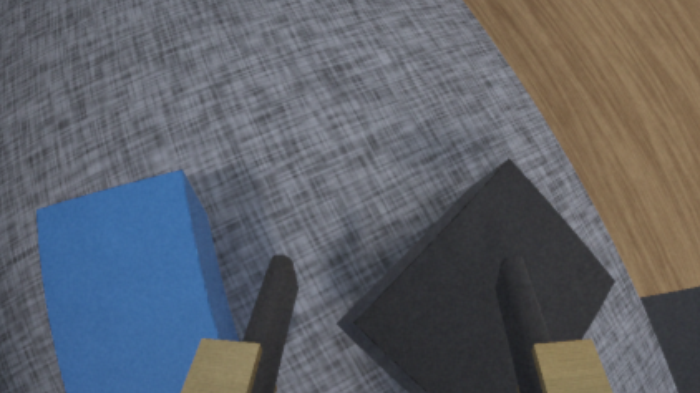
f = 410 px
In the comparison between point (438,373) and point (654,365), the closer to the camera is point (438,373).
Along the camera's viewing axis, the box at (458,299) is 21.1 centimeters out.
In camera coordinates, point (247,75) has a depth of 30.2 centimeters.
The camera sees point (10,368) at a depth of 20.1 centimeters.
Relative to the camera, point (656,209) sits at a depth of 57.5 centimeters.
Point (438,373) lies at a distance from the box at (458,299) of about 4.2 centimeters.
